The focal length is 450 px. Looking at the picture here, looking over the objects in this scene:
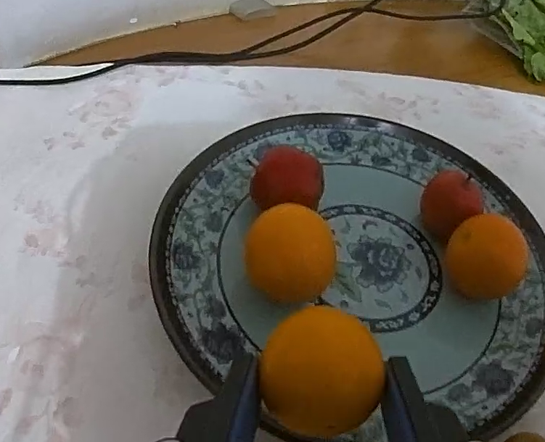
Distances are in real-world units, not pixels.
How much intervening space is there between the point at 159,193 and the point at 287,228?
0.084m

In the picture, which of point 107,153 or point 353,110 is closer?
point 107,153

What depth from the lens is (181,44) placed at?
0.336 m

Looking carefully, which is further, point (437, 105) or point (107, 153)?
point (437, 105)

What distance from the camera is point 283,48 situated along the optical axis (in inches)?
13.35

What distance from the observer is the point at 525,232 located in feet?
0.621

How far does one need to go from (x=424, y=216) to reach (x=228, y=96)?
0.153 meters

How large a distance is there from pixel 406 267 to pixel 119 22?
31.3 cm

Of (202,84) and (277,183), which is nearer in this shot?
(277,183)

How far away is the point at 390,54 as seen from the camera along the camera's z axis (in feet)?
1.145

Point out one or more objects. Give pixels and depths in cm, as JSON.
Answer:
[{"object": "blue-patterned plate", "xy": [191, 309], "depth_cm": 15.5}]

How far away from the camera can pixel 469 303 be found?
17.1 centimetres

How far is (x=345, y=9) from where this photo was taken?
1.368 feet

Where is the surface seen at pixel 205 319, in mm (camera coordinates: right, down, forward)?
(-24, 35, 155)

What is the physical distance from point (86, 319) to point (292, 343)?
0.096 meters

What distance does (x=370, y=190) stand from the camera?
21.5 cm

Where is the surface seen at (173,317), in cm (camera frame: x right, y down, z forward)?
(-3.4, 3.2, 14.5)

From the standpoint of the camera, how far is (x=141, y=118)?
255 mm
